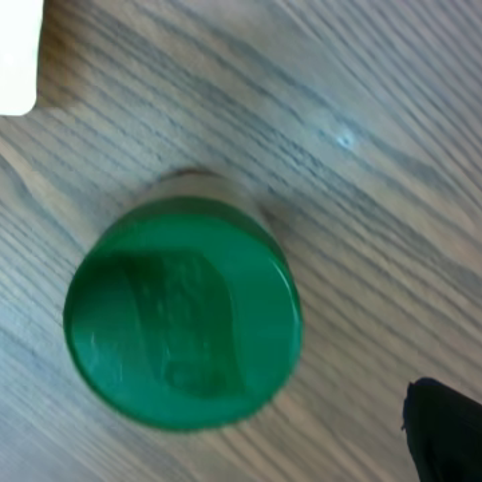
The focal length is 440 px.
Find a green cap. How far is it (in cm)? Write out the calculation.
Location: (184, 316)
Endpoints: (104, 234), (268, 399)
Apparent size = sqrt((268 - 104)^2 + (399 - 234)^2) = 233 px
Physical size: about 6.2 cm
Distance from the camera = focal length * physical size / apparent size = 440 * 6.2 / 233 = 11.7 cm
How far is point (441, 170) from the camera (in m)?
0.19
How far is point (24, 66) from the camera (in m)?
0.14
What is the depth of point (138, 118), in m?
0.19
